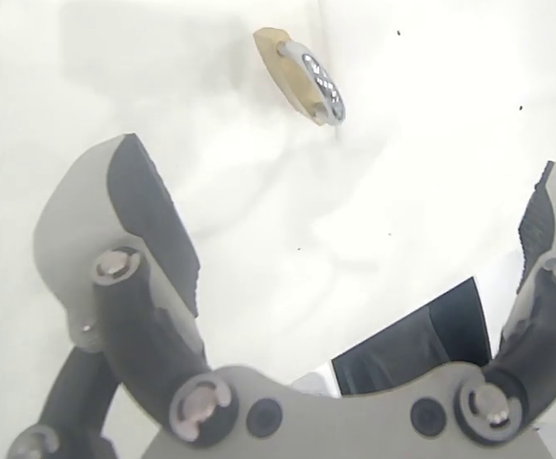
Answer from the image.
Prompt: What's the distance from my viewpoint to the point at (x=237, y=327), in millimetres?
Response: Approx. 249 mm

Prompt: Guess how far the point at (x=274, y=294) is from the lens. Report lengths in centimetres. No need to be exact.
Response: Approx. 25 cm

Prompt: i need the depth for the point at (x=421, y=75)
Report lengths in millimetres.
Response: Approx. 203 mm

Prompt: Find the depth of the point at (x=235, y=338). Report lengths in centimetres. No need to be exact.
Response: Approx. 25 cm

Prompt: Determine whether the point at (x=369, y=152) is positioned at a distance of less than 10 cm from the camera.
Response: No

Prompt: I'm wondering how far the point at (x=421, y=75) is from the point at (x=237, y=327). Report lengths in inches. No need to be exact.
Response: Approx. 7 in

